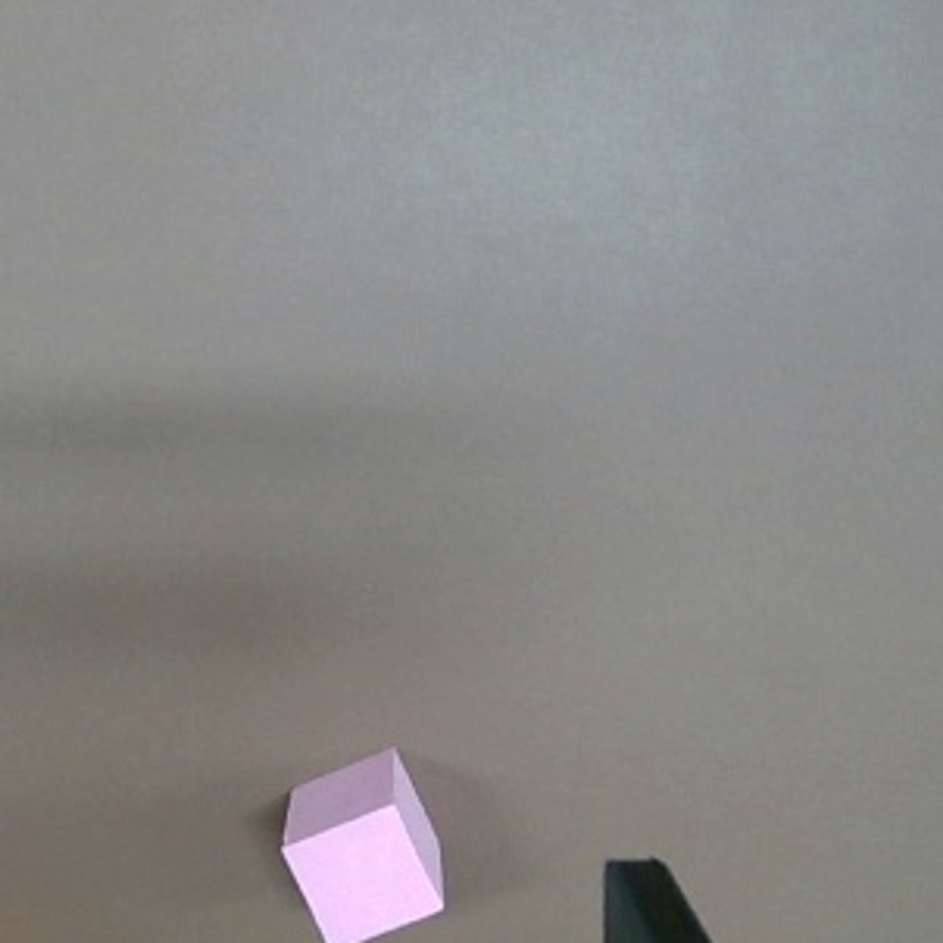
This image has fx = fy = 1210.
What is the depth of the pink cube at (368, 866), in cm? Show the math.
Actual size: about 7.9 cm
Edge pixels: (331, 776), (394, 929)
Size in the image = sqrt((394 - 331)^2 + (929 - 776)^2) = 165 px
Distance = focal length * actual size / size in the image = 1210 * 7.9 / 165 = 57.9 cm
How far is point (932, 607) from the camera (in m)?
0.60
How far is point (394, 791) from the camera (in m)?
0.59
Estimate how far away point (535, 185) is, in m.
0.58
